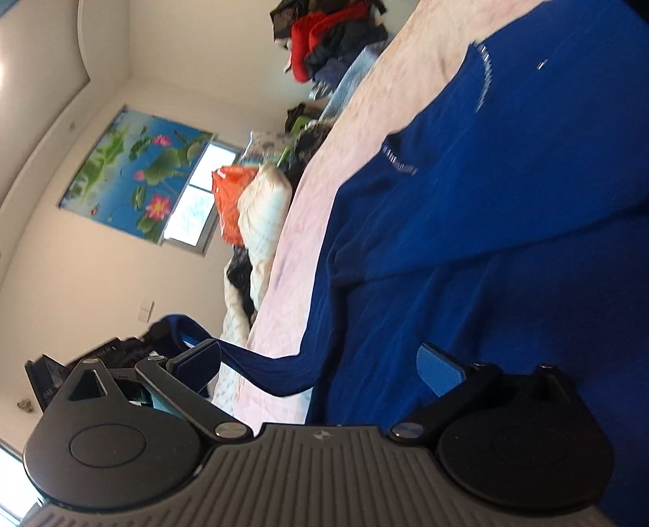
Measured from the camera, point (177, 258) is 2.18 metres away.
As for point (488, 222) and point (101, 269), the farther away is point (101, 269).
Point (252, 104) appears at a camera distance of 2.68 metres.
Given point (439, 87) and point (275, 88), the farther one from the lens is point (275, 88).
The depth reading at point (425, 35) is 0.37 metres.
